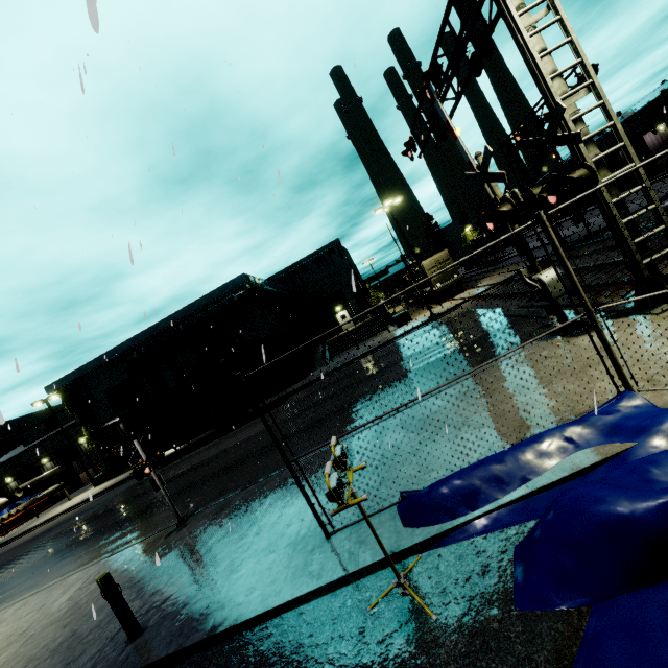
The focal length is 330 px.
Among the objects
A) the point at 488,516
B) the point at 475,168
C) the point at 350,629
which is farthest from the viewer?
the point at 475,168

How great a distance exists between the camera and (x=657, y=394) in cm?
479

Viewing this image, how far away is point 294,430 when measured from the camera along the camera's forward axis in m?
14.7

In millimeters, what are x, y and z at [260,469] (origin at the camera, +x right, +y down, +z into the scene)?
(-2637, 4844, 11969)

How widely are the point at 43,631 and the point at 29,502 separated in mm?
43671

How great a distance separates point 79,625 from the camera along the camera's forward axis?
23.3 ft

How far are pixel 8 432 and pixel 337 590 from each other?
255 feet

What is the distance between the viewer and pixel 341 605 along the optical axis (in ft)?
14.1

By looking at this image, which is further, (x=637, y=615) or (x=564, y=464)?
(x=564, y=464)

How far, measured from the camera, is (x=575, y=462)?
14.3 feet

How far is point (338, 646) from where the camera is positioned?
3.78 m

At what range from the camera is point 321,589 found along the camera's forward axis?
4.59m

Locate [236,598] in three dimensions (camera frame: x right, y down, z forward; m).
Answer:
(-1.54, 4.18, 5.27)

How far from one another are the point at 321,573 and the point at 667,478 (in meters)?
4.36

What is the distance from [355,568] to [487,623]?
1.86 meters

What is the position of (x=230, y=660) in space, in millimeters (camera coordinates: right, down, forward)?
(-1362, 4276, 4379)

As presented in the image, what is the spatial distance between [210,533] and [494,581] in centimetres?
695

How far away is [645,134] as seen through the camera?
3862cm

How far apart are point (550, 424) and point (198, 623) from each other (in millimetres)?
6350

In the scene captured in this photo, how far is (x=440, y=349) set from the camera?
49.7ft

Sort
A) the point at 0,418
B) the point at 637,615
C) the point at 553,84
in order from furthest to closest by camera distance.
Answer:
the point at 553,84 → the point at 637,615 → the point at 0,418

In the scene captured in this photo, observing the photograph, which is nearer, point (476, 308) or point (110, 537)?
point (110, 537)

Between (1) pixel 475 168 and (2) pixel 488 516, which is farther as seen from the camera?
(1) pixel 475 168
